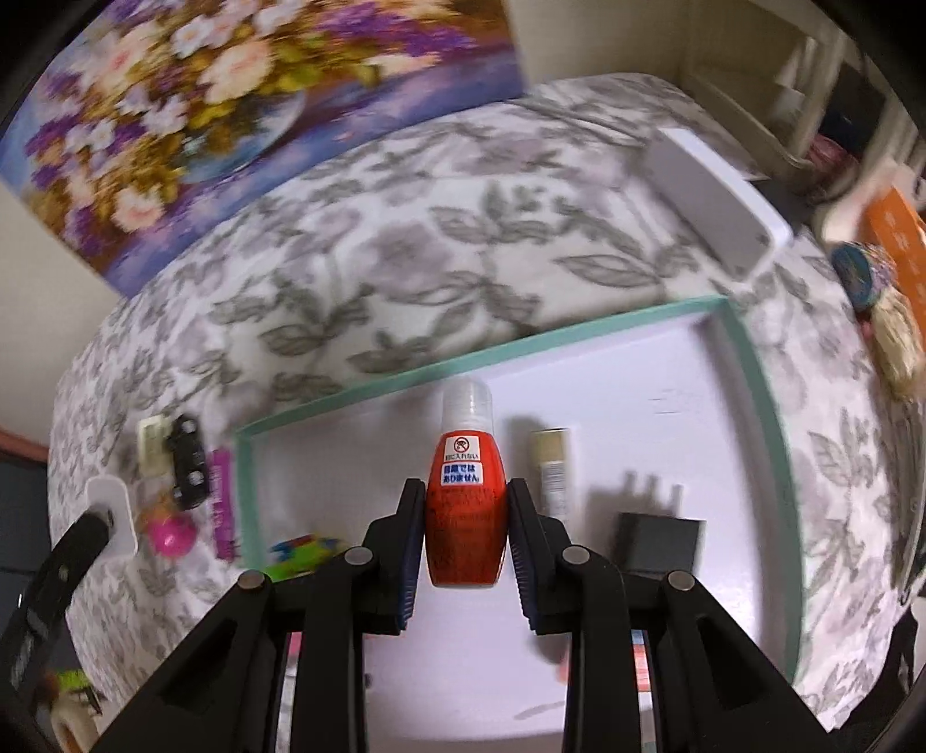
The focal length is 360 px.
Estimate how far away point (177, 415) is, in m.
0.239
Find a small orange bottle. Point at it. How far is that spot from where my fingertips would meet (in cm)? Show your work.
Where the fingertips would meet: at (464, 495), depth ≈ 12.9 cm
Small orange bottle: at (463, 521), depth ≈ 10.4 cm
Ahead = object depth − fingertip depth = 10.4 − 12.9 = -2.5 cm
Right of the fingertips ≈ -0.1 cm
Down from the fingertips ≈ 0.1 cm
Total distance = √(ahead² + right² + down²) = √((-2.5)² + (-0.1)² + 0.1²) = 2.5 cm
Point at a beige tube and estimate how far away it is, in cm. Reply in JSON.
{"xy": [552, 470], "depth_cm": 14.9}
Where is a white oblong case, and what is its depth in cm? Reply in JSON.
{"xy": [718, 203], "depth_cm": 15.0}
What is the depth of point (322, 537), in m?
0.182
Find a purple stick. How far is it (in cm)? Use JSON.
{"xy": [223, 504], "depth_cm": 19.9}
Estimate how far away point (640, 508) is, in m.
0.153
